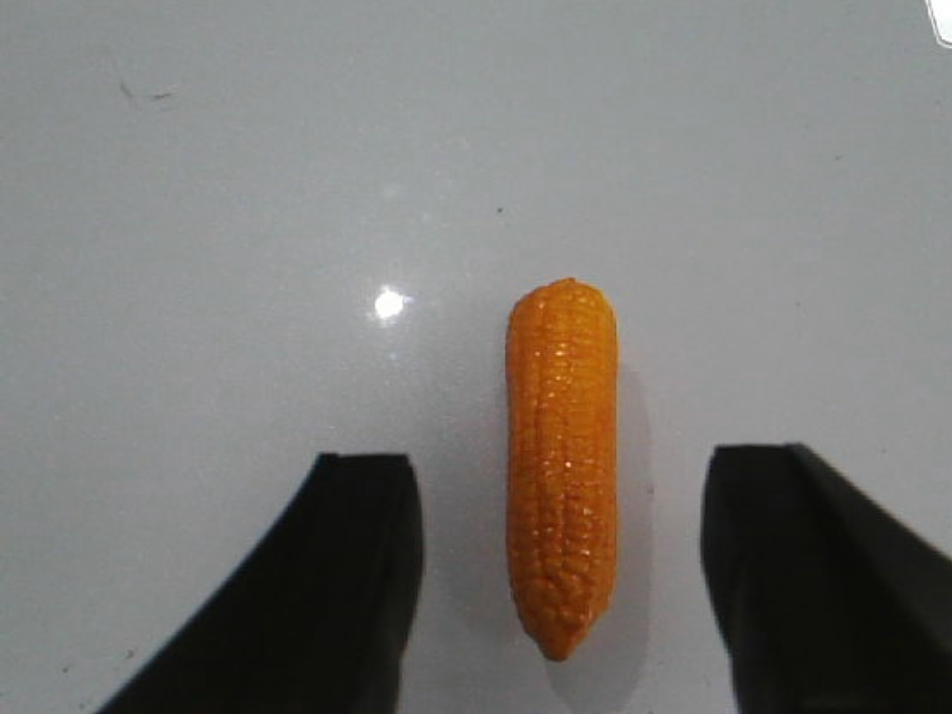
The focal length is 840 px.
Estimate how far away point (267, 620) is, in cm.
8.1
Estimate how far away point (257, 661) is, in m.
0.076
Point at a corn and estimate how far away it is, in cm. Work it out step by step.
Pixel: (560, 338)
Endpoints: (562, 279), (562, 658)
Apparent span = 658 - 279 = 379 px
Real span ≈ 13.6 cm
Depth = focal length * real span / apparent span = 840 * 13.6 / 379 = 30.1 cm
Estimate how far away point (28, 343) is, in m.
0.378
